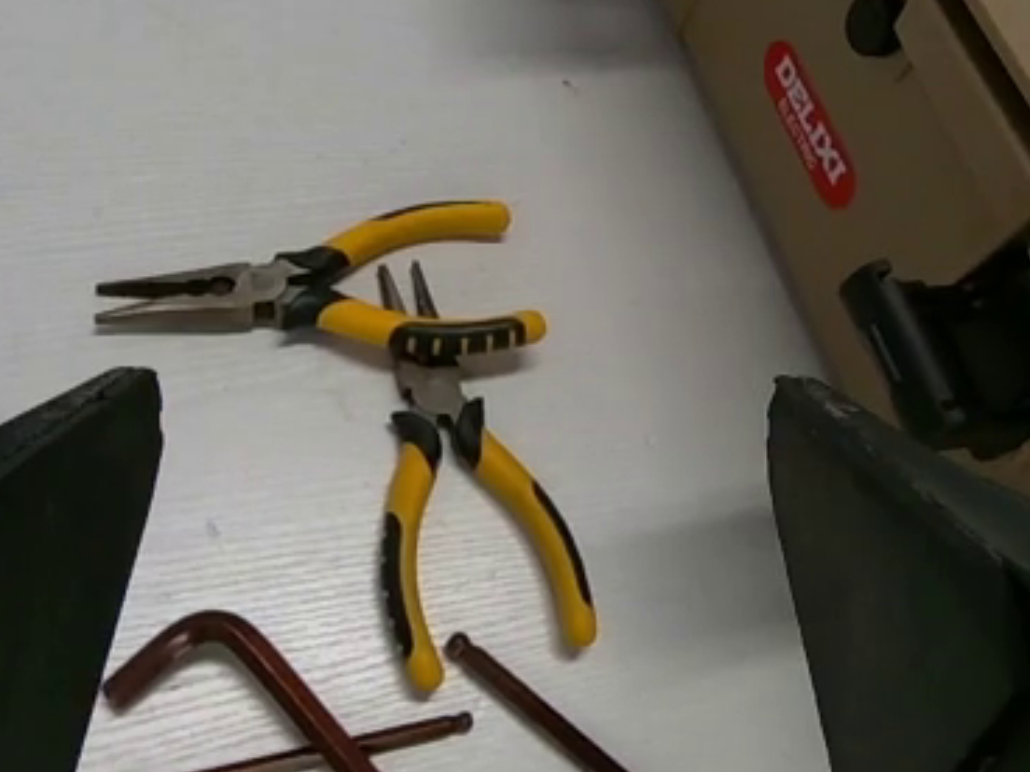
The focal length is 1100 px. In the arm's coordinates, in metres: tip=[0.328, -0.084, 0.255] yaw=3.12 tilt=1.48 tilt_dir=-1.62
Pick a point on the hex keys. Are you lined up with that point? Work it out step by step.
Hex keys: at (326, 753)
Going straight down, the gripper lands at: (294, 740)
Error right in the image: about 0.009 m
Error up in the image: about -0.005 m
Image right, in the arm's axes = (cos(yaw), sin(yaw)) = (cos(3.12), sin(3.12)) = (-1.000, 0.022)
Image up, in the arm's axes = (-sin(yaw), cos(yaw)) = (-0.022, -1.000)
Move = error right * image right + error up * image up = 0.009 * (-1.000, 0.022) + (-0.005) * (-0.022, -1.000) = (-0.009, 0.005) m
New position = tip + move = (0.328, -0.084) + (-0.009, 0.005) = (0.319, -0.079) m
Distance to move = sqrt((-0.009)^2 + 0.005^2) = 0.010 m
Lined up (within 0.02 m)? 0.010 < 0.02, so yes
